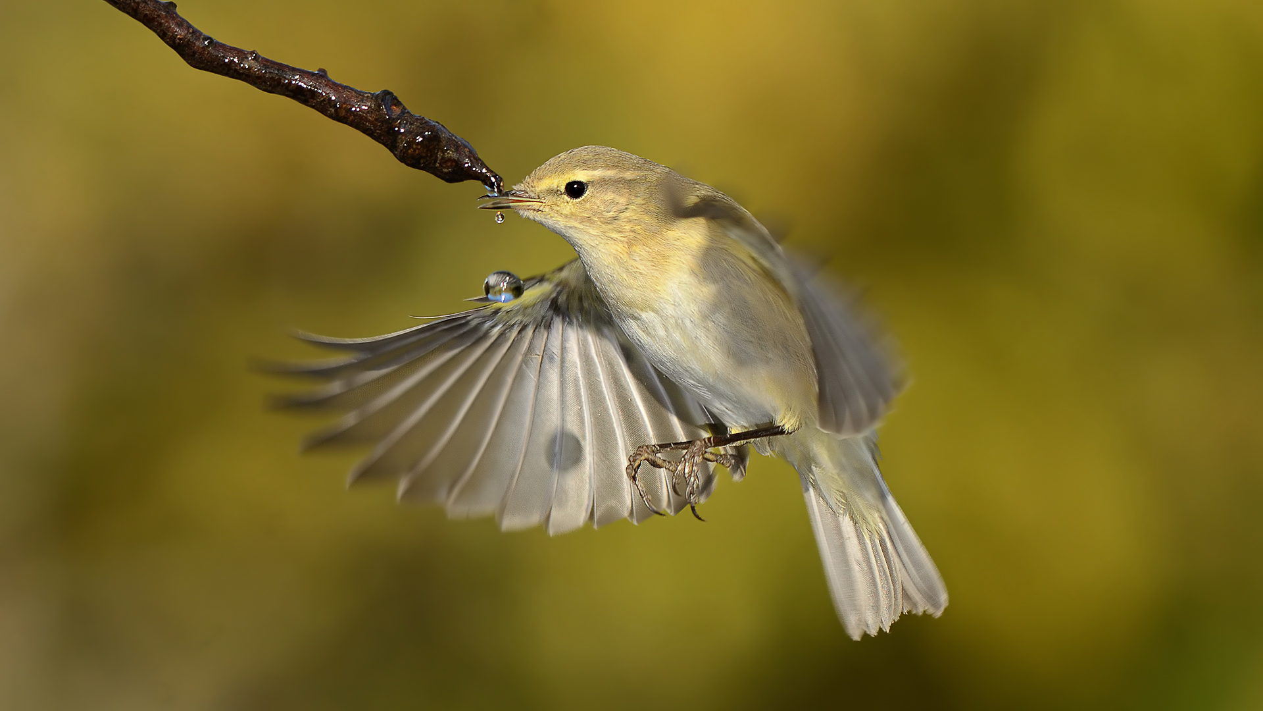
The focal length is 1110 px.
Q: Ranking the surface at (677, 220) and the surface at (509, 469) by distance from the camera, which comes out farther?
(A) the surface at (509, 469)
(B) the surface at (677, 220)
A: A
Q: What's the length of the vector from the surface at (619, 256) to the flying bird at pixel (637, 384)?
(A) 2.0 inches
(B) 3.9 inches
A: A
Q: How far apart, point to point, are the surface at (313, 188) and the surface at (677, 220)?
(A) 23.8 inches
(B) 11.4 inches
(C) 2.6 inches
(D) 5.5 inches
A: D
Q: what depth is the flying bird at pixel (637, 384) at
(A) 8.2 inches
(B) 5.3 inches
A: A
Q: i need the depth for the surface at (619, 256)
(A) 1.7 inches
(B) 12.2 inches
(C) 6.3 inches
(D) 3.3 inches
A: C
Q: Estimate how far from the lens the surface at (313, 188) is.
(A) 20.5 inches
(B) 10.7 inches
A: B
